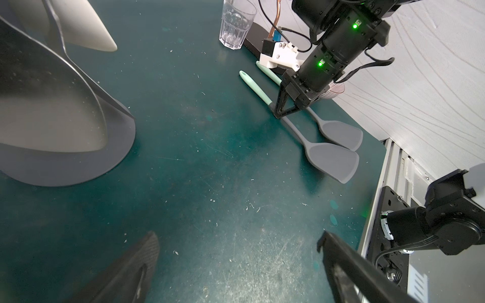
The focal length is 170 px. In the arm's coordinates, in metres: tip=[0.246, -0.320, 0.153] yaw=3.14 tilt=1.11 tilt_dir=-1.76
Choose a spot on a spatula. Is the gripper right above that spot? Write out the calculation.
Spatula: at (332, 161)
Going straight down, the gripper lands at: (199, 258)
Gap right in the picture ≈ 0.231 m
Gap up in the picture ≈ 0.151 m
Picture right, in the arm's axes = (cos(yaw), sin(yaw)) = (cos(3.14), sin(3.14)) = (-1.000, 0.002)
Picture up, in the arm's axes = (-sin(yaw), cos(yaw)) = (-0.002, -1.000)
Move = gap right × picture right + gap up × picture up = 0.231 × (-1.000, 0.002) + 0.151 × (-0.002, -1.000) = (-0.231, -0.151) m
Goal = tip + move = (0.246, -0.320) + (-0.231, -0.151) = (0.015, -0.471) m
Distance to move = √((-0.231)² + (-0.151)²) = 0.276 m
Lined up (within 0.02 m)? 0.276 ≥ 0.02, so no
